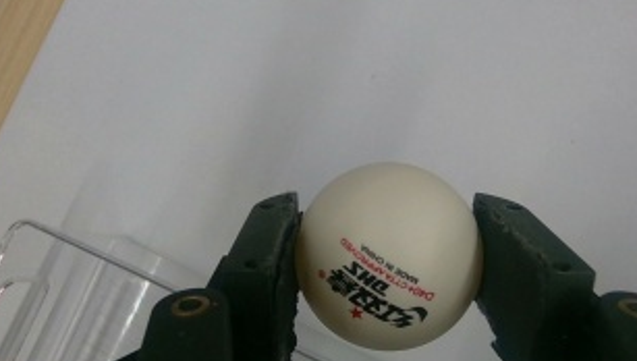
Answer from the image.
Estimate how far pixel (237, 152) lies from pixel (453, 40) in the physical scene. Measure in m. Measured point to point, pixel (453, 40) and pixel (237, 152) are 0.158 m apart.
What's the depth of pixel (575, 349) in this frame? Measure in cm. Pixel (575, 349) is at a depth of 6.9 cm.
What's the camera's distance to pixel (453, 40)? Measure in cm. Along the camera's viewing axis, pixel (453, 40) is 28.7 cm out.
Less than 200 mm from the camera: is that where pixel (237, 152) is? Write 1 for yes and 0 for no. 0
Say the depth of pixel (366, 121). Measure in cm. Measured from the camera, pixel (366, 121) is 29.0 cm away.
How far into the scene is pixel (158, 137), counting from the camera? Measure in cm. The camera is separated from pixel (158, 137) by 32.1 cm.
